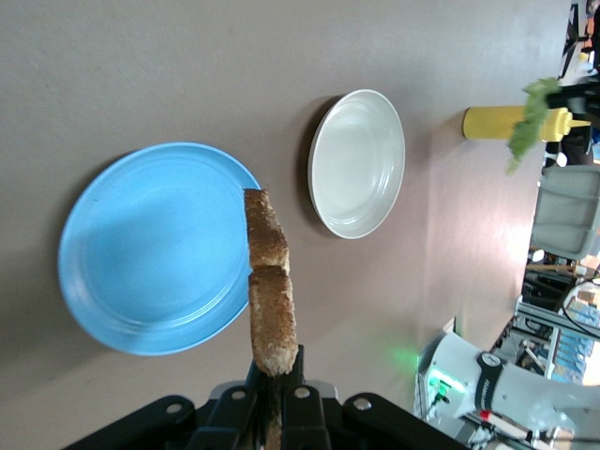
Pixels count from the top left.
Q: Which is closer to where the photo was taken from, the point at (x=37, y=232) or the point at (x=231, y=255)?
A: point at (x=37, y=232)
Q: So is the point at (x=453, y=402) further from the camera than 500 millimeters, would you say? Yes or no?
A: yes
Q: Guess how far the point at (x=159, y=369) is from the lens. Measure in millimeters. Number only.
A: 372
Q: What's the distance to the point at (x=193, y=308) from the camera position? Measure in millimeters. Number only.
A: 377
Q: Need depth of the point at (x=322, y=156) from the camera. Measure in millimeters. Number only.
A: 473
Q: What's the depth to the point at (x=311, y=289)? Measure in millimeters. Number only.
A: 523
